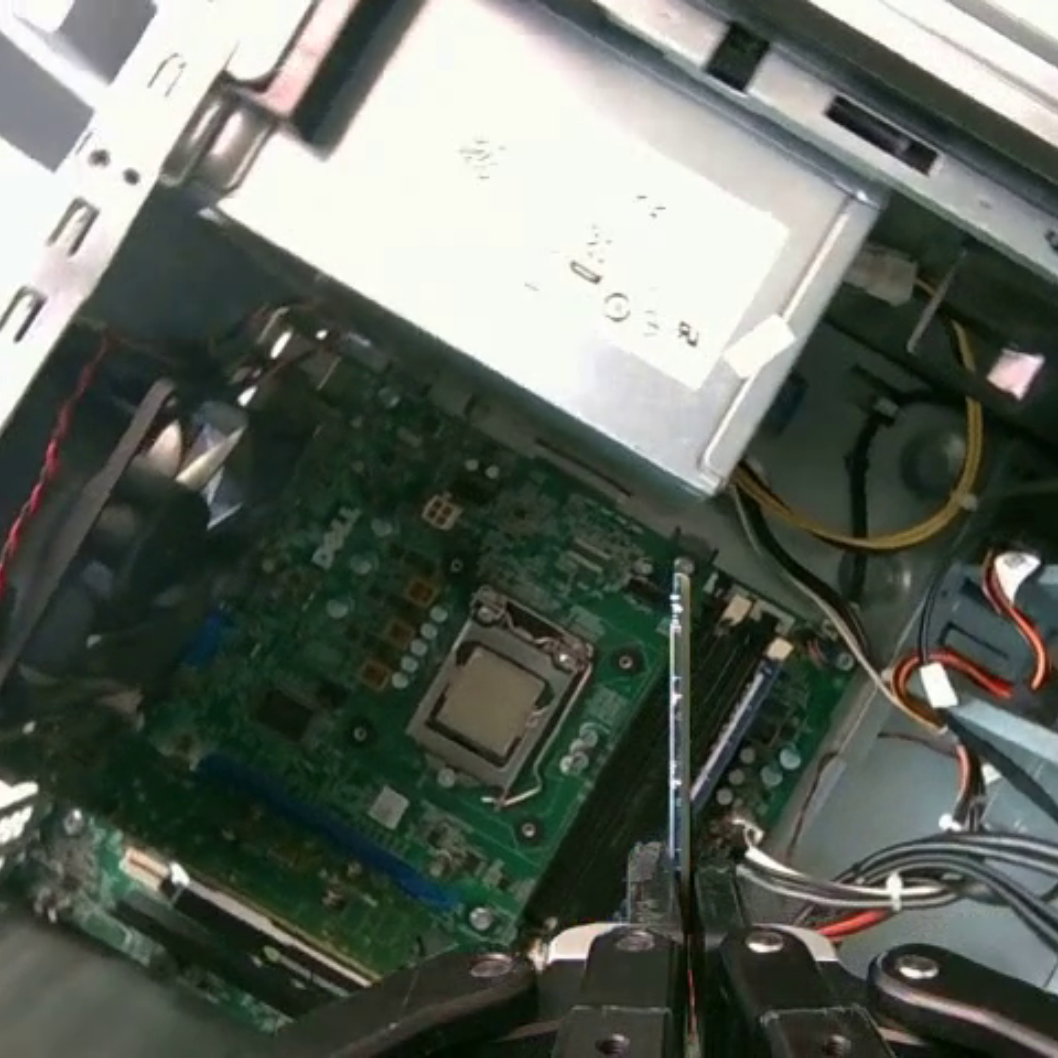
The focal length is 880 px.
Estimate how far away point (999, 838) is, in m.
0.279
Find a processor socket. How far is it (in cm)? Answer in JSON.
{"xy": [514, 671], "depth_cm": 33.3}
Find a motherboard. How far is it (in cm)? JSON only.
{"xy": [397, 761], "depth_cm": 33.7}
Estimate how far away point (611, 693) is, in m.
0.339
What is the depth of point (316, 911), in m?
0.278
